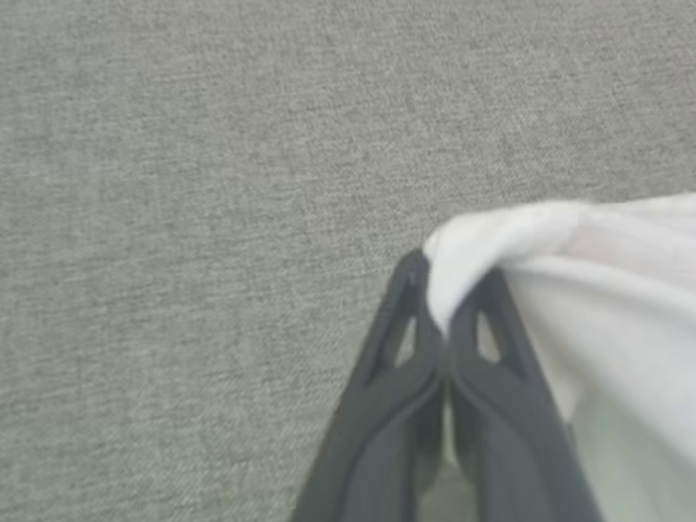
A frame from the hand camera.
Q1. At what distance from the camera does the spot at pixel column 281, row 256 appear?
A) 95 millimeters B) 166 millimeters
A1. B) 166 millimeters

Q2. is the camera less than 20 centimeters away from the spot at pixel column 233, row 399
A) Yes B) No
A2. A) Yes

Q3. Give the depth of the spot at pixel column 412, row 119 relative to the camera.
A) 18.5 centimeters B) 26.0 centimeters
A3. A) 18.5 centimeters

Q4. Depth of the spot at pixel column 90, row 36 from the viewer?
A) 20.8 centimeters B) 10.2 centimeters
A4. A) 20.8 centimeters

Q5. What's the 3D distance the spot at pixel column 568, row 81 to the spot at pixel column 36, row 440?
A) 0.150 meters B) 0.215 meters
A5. A) 0.150 meters

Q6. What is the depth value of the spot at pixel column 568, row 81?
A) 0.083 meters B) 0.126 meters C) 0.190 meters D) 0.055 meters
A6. C) 0.190 meters

